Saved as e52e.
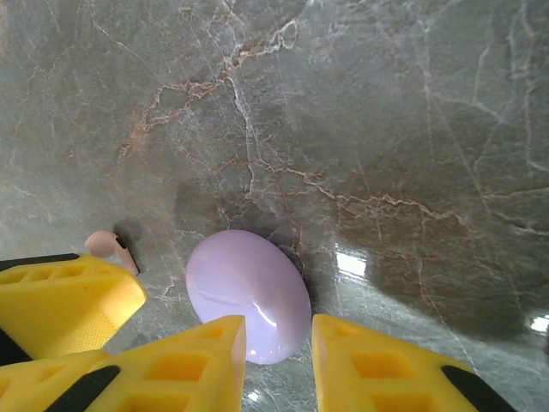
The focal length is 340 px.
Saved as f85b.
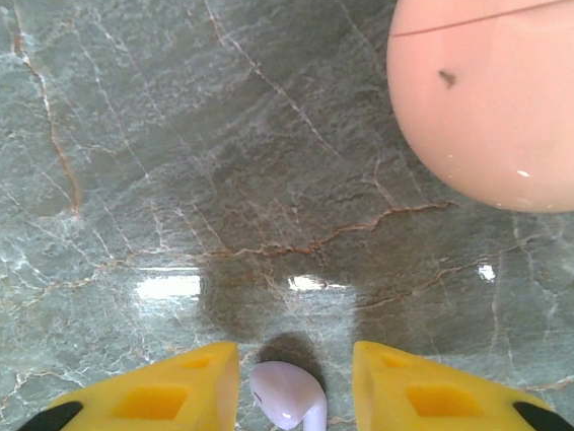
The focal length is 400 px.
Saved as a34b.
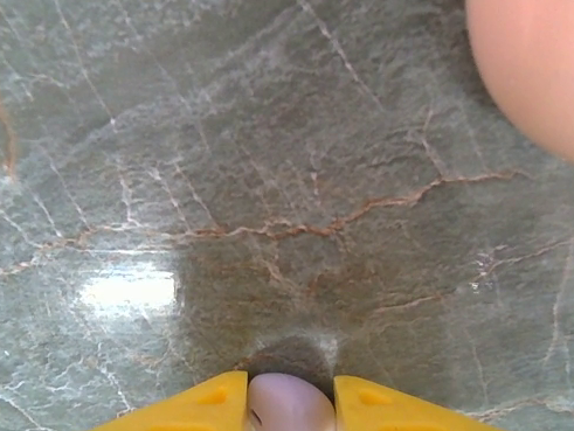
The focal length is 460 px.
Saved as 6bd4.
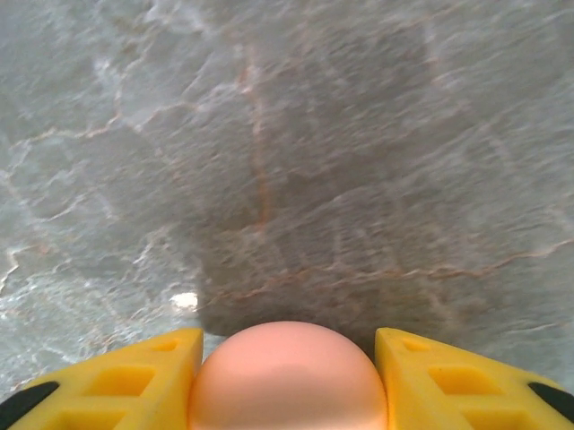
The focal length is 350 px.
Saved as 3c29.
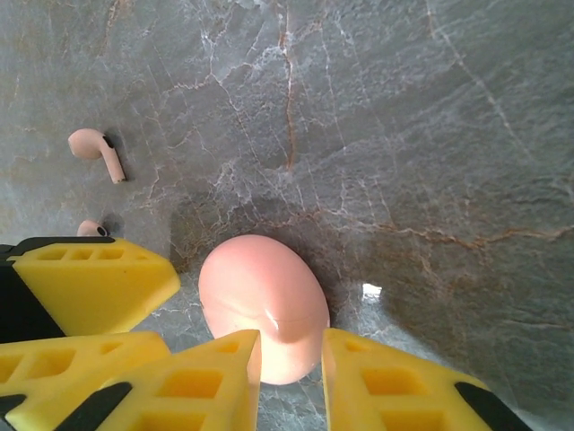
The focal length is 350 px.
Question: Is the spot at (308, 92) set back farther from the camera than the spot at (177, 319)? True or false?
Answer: false

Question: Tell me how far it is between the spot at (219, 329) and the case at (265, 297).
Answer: 0.029 metres

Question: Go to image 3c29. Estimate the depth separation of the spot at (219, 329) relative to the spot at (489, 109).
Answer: 0.047 metres

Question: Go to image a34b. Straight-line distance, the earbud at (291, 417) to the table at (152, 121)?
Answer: 0.058 metres

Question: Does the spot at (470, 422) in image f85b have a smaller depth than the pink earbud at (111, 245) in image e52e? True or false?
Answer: true

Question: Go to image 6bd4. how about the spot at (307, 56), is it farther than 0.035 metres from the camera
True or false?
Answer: true

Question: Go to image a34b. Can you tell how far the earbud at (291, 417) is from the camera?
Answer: 0.084 metres

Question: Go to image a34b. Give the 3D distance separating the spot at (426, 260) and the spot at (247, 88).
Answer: 0.041 metres

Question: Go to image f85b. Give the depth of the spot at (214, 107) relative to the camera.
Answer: 0.077 metres

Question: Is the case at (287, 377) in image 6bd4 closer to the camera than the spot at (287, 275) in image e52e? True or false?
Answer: true

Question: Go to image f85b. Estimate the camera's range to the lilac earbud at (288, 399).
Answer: 0.096 metres

